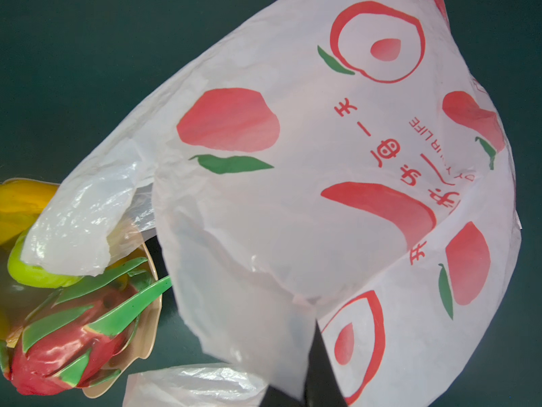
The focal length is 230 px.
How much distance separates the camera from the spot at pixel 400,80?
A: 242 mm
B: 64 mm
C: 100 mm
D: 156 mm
D
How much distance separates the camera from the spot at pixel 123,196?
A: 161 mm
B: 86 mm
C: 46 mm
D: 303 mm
A
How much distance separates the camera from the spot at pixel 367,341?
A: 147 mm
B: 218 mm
A
